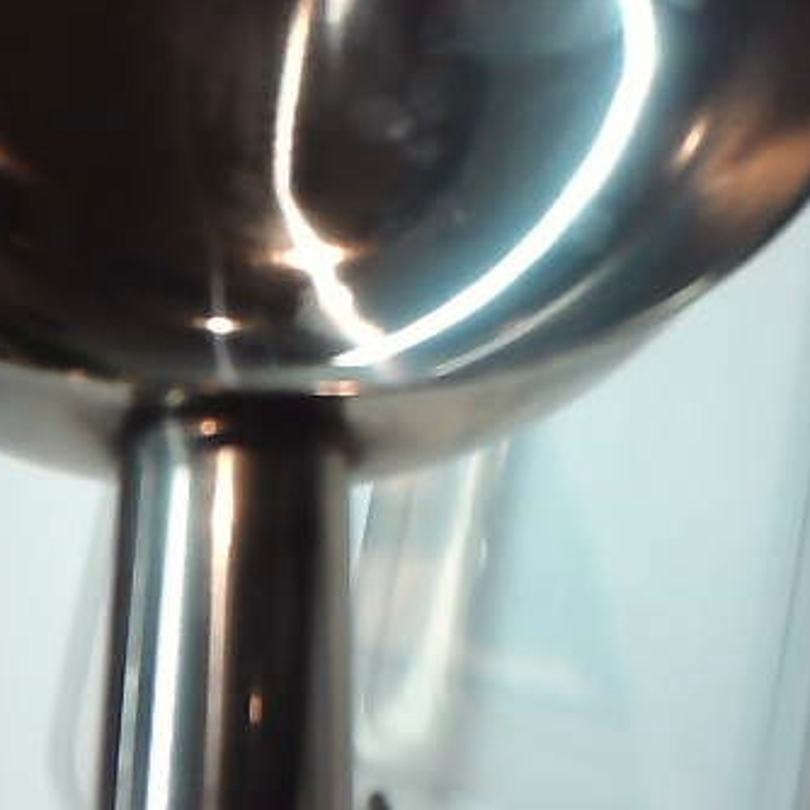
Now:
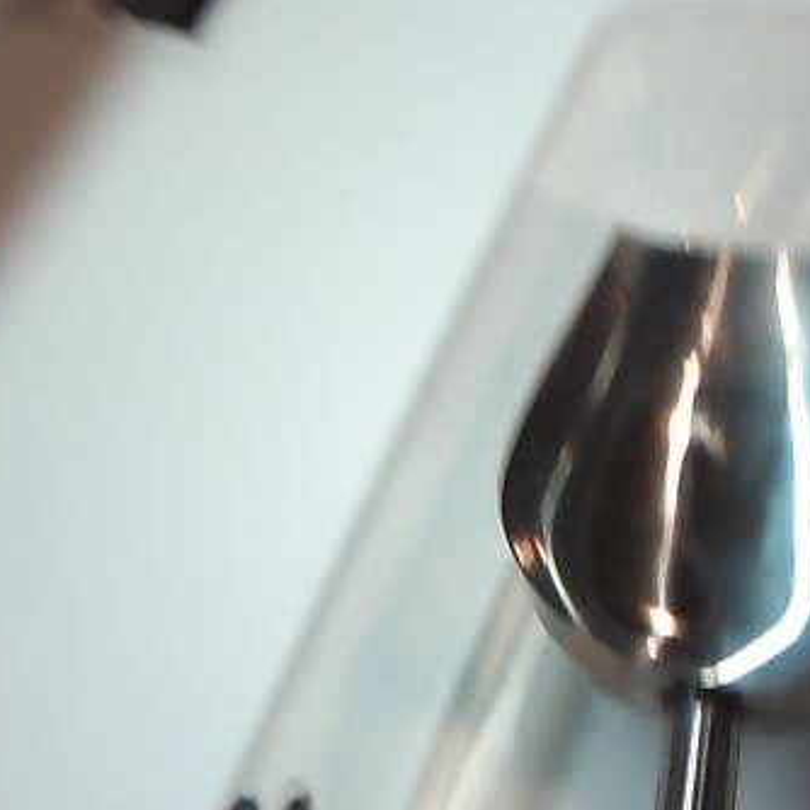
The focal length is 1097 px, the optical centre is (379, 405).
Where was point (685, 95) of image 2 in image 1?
out of view
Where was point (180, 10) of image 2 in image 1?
out of view
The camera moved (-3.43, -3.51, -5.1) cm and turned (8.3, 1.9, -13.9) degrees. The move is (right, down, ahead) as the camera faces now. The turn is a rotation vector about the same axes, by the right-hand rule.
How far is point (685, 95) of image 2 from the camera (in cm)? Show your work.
Match in image 1: out of view, so can't triangulate
Estimated depth ~ 41.9 cm
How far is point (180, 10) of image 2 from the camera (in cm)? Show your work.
Match in image 1: out of view, so can't triangulate
Estimated depth ~ 50.6 cm
